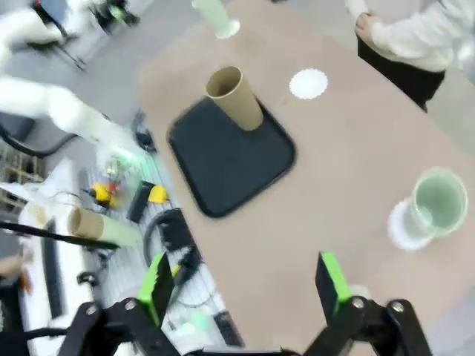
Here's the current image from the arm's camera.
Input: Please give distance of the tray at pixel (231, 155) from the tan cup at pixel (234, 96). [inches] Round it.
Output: approximately 7 inches
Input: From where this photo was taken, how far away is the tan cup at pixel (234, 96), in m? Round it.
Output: approximately 0.51 meters
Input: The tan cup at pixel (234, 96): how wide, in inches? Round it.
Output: approximately 3 inches
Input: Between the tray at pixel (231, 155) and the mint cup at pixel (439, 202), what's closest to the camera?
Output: the mint cup
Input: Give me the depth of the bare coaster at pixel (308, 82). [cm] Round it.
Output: approximately 63 centimeters
